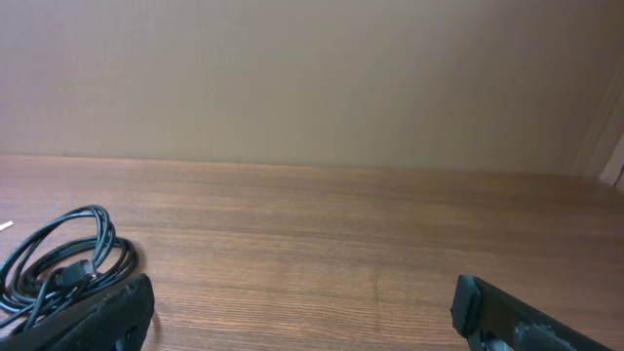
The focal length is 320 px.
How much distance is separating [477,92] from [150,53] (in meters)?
0.59

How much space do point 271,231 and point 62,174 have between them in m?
0.44

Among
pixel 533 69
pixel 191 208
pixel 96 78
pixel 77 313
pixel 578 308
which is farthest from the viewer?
pixel 96 78

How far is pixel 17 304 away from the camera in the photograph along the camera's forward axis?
298 millimetres

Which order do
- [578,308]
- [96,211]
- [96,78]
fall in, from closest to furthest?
[578,308] → [96,211] → [96,78]

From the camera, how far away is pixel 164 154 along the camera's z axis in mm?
652

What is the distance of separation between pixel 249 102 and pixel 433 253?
1.343 ft

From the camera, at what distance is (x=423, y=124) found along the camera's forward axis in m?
0.60

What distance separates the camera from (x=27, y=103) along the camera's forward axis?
24.28 inches

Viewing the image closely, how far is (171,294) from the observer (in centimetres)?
33.1

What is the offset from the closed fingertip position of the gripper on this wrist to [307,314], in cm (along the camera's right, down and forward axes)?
(-0.1, 10.4, 21.8)

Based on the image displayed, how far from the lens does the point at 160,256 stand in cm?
38.3

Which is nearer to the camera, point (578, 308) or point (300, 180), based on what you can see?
point (578, 308)

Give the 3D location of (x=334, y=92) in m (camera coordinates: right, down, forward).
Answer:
(0.048, -0.151, 0.581)

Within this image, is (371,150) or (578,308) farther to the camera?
(371,150)

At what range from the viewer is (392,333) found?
11.58 inches

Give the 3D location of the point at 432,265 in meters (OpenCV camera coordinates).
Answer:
(0.149, 0.110, 0.380)

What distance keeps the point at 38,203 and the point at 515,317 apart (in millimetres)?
628

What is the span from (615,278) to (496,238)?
12.3 cm

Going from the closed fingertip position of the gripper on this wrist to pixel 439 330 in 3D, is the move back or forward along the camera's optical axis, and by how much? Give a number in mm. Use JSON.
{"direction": "forward", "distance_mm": 204}

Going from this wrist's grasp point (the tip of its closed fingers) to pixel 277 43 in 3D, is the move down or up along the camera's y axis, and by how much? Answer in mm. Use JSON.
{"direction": "up", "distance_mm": 263}

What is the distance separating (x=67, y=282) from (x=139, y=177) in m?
0.30

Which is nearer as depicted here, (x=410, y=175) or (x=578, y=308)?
(x=578, y=308)

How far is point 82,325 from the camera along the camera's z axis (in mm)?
65

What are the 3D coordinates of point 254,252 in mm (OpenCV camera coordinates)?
(-67, 97, 396)

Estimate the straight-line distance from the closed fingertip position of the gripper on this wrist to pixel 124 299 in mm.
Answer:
49

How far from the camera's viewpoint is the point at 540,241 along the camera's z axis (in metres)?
0.43
